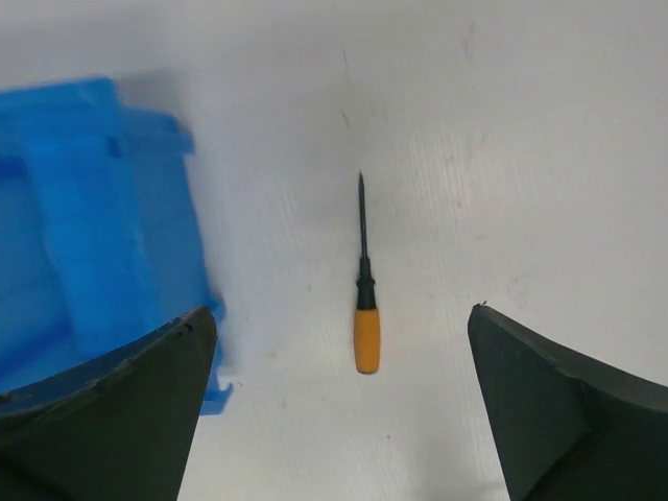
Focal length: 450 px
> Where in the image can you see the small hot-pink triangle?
Not visible
> Distance, the spot at pixel (9, 139) to the spot at pixel (530, 313) (cm)? A rough figure will do. Leave out the unit.
43
> Can the camera see the screwdriver right now?
Yes
> What's the range from the camera to the bin @ (40, 229) (cm)? A rough figure will do. Leave out the unit.
37
